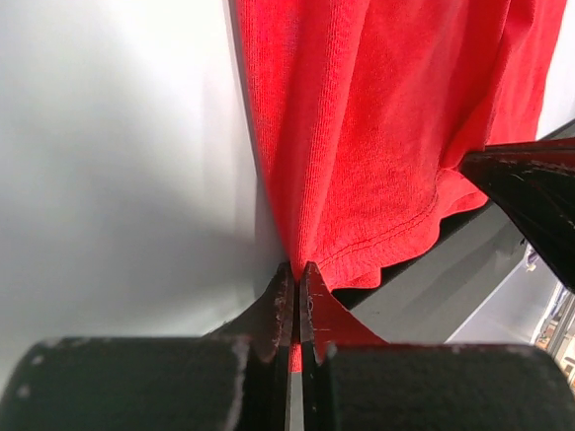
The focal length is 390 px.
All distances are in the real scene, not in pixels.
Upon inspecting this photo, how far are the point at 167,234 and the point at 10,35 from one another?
0.060m

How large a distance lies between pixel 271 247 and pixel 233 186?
0.110 feet

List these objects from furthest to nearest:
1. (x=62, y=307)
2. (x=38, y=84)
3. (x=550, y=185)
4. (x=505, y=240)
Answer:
(x=505, y=240) → (x=550, y=185) → (x=62, y=307) → (x=38, y=84)

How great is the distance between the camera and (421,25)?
151 mm

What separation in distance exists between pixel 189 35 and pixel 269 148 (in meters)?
0.041

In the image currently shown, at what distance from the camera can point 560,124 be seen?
1.178 feet

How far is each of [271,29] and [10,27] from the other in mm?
63

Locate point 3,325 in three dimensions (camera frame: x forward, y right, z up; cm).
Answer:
(9.7, -6.9, -2.7)

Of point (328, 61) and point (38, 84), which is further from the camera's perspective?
point (328, 61)

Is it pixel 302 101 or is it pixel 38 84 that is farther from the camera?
pixel 302 101

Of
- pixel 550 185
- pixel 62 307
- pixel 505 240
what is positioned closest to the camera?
pixel 62 307

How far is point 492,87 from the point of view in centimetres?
19.0

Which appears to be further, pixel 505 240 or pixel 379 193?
pixel 505 240

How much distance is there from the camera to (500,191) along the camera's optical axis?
0.190 metres

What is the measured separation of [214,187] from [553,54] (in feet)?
0.839

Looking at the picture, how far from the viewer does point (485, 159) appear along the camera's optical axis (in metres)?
0.190

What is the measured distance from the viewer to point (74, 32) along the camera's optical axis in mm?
86

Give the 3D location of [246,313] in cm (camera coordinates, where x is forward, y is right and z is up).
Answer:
(9.6, -1.0, -2.4)

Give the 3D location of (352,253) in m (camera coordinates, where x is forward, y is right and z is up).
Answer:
(0.176, 0.029, -0.017)

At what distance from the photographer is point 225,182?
0.416ft

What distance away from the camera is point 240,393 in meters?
0.037

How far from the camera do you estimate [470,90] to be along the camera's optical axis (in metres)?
0.192
